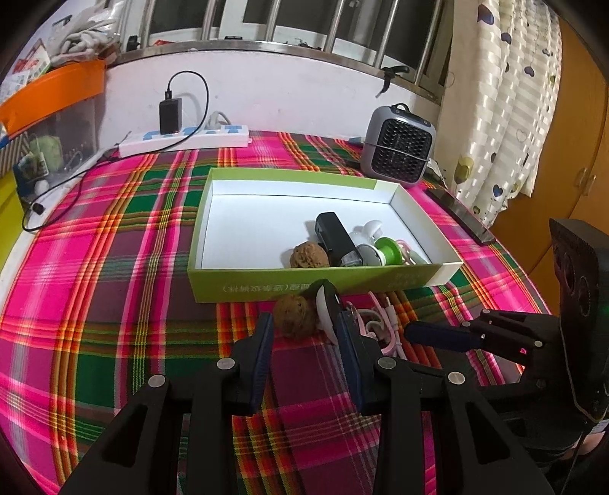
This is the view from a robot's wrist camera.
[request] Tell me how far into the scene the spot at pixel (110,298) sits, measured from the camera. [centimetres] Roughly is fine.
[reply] 14 cm, roughly.
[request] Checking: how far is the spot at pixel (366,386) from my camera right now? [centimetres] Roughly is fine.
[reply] Somewhere near 7 cm.
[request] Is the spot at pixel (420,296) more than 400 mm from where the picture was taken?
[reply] no
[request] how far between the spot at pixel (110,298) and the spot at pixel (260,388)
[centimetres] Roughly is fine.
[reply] About 15 cm, straight-line.
